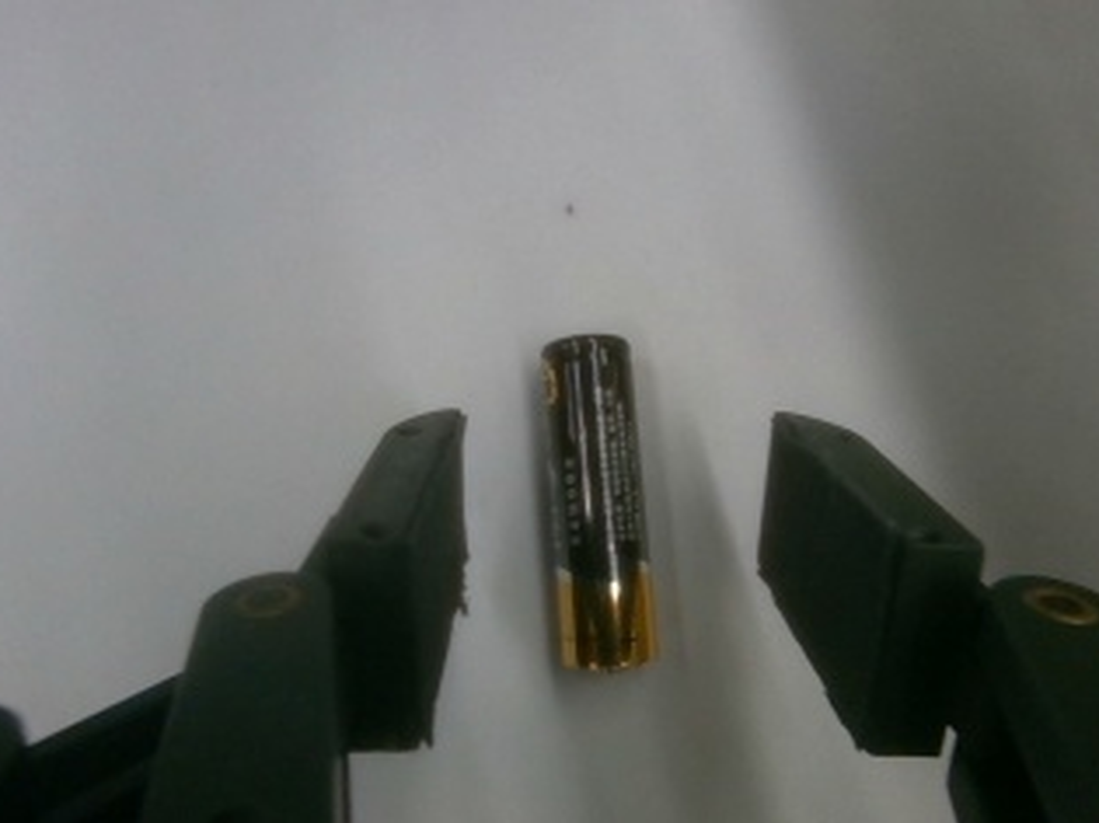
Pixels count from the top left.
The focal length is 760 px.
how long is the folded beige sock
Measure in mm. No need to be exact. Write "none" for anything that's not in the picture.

none

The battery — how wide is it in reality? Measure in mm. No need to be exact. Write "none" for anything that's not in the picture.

About 14 millimeters

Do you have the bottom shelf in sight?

No

